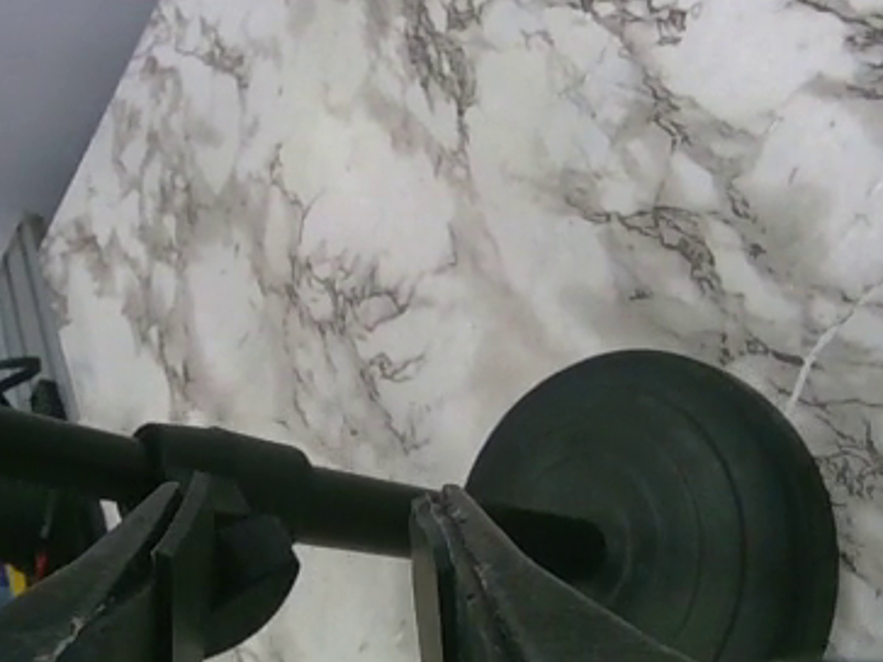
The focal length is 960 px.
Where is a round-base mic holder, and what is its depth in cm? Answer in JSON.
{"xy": [655, 446], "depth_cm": 23.7}
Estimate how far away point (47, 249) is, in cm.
70.5
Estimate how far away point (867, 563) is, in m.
0.210
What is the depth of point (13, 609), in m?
0.094
